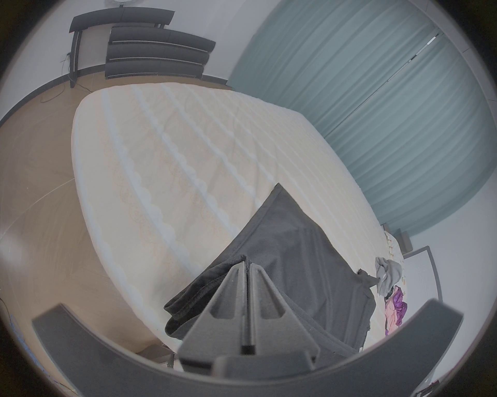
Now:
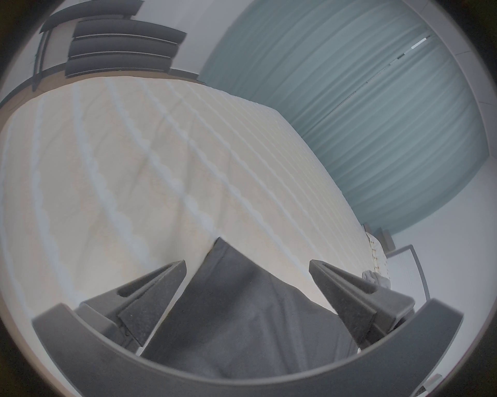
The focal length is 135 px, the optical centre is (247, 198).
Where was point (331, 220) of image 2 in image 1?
[347, 204]
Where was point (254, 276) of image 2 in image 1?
[295, 207]
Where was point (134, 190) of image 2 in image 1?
[233, 155]
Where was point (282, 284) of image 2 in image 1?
[311, 220]
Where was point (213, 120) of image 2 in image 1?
[260, 123]
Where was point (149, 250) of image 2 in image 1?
[246, 182]
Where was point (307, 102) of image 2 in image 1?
[329, 106]
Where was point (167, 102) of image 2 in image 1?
[231, 109]
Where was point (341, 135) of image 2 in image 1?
[360, 136]
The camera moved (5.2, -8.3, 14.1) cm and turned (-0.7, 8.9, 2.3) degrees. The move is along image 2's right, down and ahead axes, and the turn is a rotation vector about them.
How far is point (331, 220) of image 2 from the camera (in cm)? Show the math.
Same point in image 1: (347, 204)
Lens distortion: too large to triangulate
Depth ≈ 48.1 cm
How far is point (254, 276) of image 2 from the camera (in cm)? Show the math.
Same point in image 1: (295, 207)
Lens distortion: too large to triangulate
Depth ≈ 15.3 cm
